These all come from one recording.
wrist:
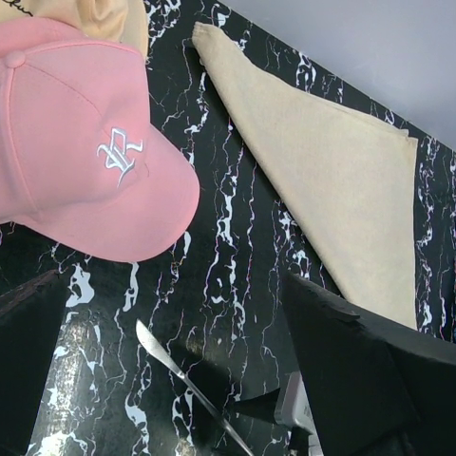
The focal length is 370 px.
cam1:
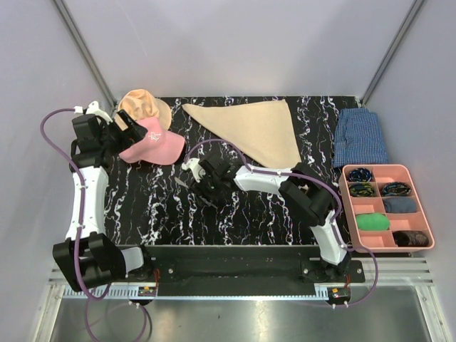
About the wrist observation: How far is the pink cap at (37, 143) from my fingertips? Approximately 16.7cm
